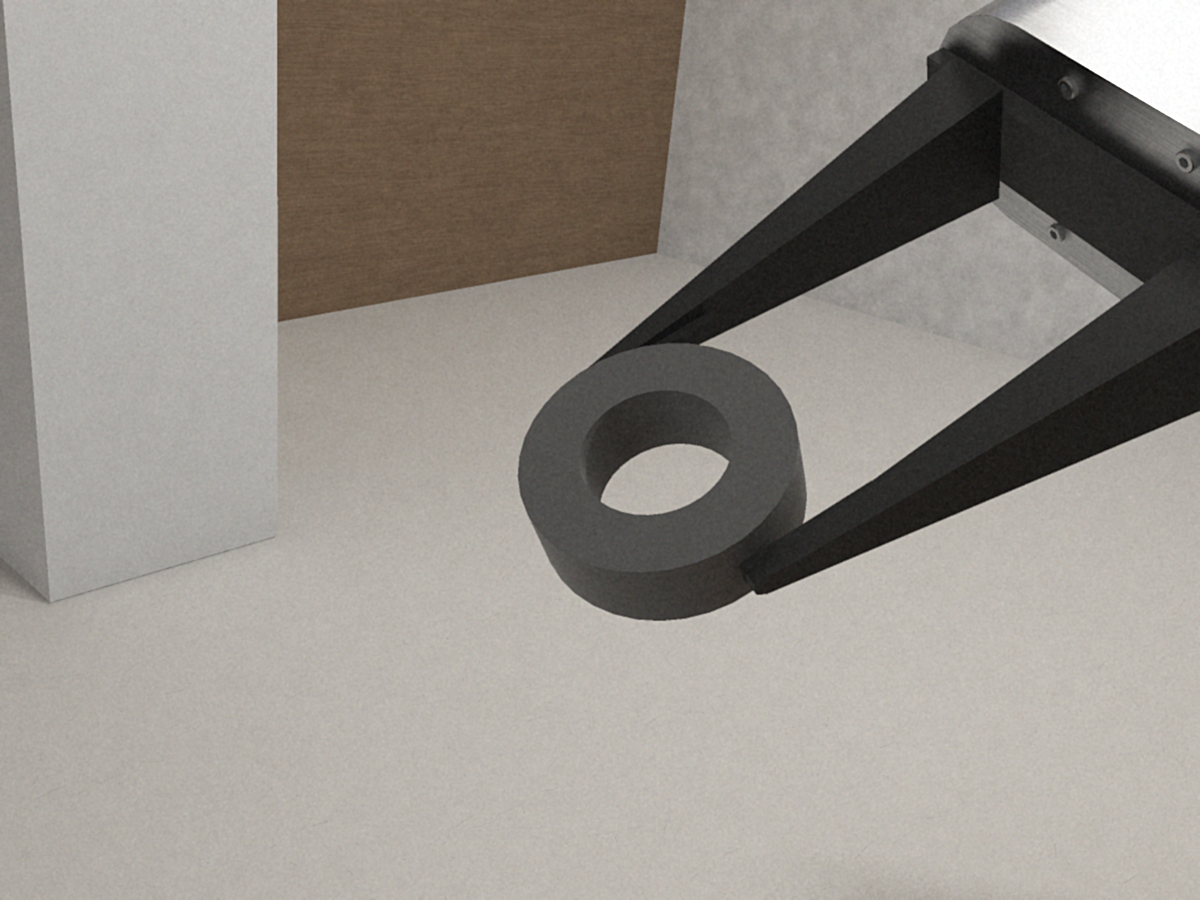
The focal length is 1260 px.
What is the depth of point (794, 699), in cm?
176.2
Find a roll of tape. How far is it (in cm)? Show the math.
Position in the image: (634, 421)
Opposite edges: (537, 533), (797, 429)
Size in the image = √((797 − 537)² + (533 − 429)²) = 280 px
True size ≈ 5.6 cm
Distance = focal length × true size ÷ size in the image = 1260 × 5.6 ÷ 280 = 25.2 cm
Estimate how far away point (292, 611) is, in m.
1.850
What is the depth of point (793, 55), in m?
3.691
